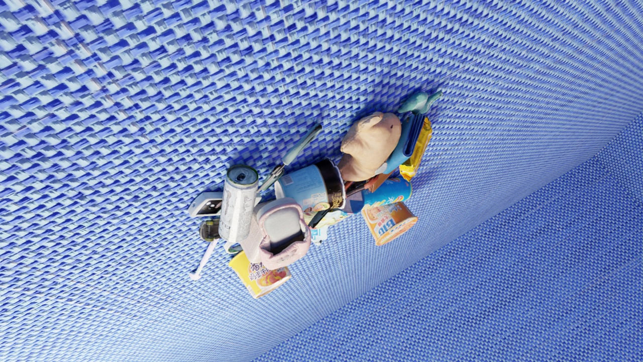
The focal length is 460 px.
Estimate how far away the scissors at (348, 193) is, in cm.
100.2
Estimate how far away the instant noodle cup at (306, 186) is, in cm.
92.9
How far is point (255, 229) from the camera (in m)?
0.96
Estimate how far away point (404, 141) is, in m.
0.95
